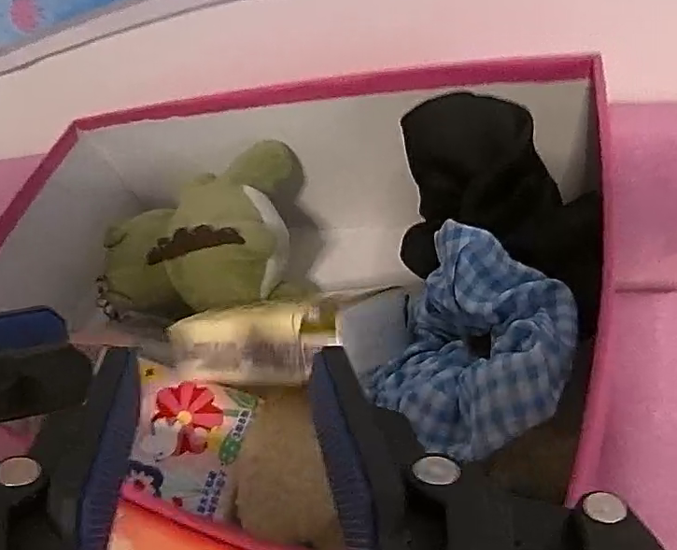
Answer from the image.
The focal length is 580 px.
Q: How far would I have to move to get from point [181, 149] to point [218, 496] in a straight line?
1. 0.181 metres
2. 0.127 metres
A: 1
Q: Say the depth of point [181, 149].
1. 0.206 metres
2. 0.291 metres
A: 2
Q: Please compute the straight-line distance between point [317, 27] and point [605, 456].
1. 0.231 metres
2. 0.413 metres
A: 1
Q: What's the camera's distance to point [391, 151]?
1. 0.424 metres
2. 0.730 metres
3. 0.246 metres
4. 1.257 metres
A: 3
